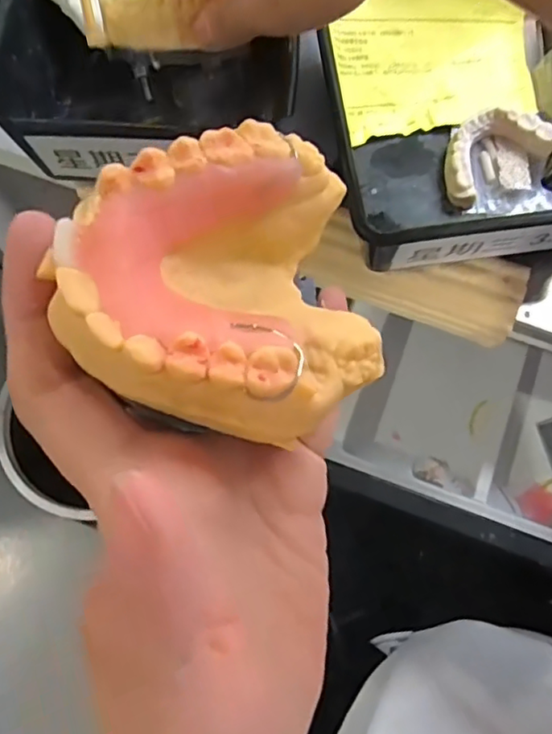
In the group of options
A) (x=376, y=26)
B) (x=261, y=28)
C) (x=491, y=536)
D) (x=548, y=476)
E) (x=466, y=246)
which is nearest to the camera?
(x=261, y=28)

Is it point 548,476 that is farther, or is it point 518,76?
point 548,476

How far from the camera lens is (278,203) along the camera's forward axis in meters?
0.142

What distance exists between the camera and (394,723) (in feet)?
1.049

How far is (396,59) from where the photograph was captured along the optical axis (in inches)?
13.79

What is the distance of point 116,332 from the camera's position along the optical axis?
0.116m

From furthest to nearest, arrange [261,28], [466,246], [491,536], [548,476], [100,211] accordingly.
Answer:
1. [548,476]
2. [491,536]
3. [466,246]
4. [261,28]
5. [100,211]

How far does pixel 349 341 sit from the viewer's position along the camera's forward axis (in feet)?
0.431

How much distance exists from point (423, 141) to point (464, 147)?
31 mm

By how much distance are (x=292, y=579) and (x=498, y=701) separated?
0.908ft

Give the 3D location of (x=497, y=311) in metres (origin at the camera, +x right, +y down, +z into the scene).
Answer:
(0.125, -0.031, 0.332)

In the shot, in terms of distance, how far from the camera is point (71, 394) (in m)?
0.137

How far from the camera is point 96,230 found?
0.120m

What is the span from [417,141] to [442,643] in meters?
0.316

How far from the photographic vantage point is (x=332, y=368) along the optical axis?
131 millimetres

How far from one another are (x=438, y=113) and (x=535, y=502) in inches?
12.16

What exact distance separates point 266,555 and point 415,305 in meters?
0.224

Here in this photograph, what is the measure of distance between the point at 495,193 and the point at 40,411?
294 millimetres

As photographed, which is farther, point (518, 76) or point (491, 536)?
point (491, 536)

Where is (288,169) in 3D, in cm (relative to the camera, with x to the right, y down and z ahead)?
(0.3, -4.6, 13.8)

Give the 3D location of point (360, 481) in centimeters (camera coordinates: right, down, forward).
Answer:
(5.8, 7.8, 40.9)

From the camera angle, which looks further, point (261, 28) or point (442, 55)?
point (442, 55)

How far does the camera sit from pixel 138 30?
0.282 meters
